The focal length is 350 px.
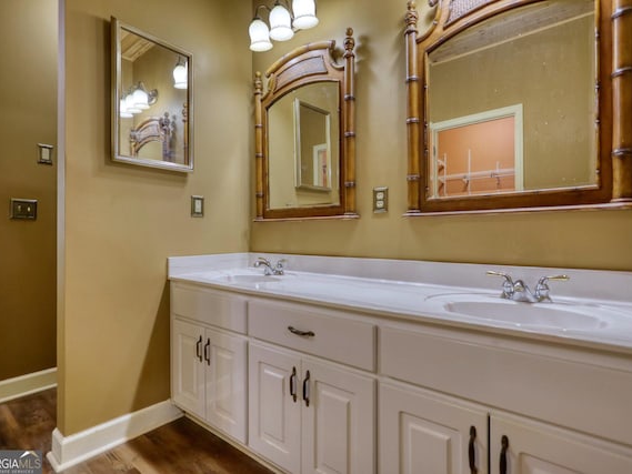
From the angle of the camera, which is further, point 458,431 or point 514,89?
point 514,89

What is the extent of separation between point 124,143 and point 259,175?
0.75 m

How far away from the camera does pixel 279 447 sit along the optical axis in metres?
1.35

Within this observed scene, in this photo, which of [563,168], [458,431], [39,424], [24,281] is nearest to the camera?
[458,431]

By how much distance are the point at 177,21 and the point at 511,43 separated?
5.51 ft

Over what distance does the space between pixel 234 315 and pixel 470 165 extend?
3.89ft

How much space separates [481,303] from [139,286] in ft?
5.20

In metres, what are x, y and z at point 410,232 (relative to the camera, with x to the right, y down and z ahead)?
(0.43, -0.02, 1.59)

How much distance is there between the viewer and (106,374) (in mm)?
1699

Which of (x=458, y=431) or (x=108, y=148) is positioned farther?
(x=108, y=148)

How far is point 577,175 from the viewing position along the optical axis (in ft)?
3.96

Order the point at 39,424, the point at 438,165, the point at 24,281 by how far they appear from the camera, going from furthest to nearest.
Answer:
1. the point at 24,281
2. the point at 39,424
3. the point at 438,165

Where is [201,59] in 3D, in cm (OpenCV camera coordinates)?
(-65, -102, 204)

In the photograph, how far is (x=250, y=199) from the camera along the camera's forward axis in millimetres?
2294

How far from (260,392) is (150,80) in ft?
5.28

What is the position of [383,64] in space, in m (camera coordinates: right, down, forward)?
(0.33, -0.82, 1.67)

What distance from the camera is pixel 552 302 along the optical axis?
3.73 ft

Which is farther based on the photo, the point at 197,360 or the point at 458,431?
the point at 197,360

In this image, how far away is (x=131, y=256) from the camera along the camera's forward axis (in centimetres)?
176

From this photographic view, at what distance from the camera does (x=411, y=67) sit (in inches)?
61.0

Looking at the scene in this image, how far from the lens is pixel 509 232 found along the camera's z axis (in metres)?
1.33

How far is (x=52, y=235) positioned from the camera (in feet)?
7.75

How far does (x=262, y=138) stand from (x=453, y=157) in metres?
1.21
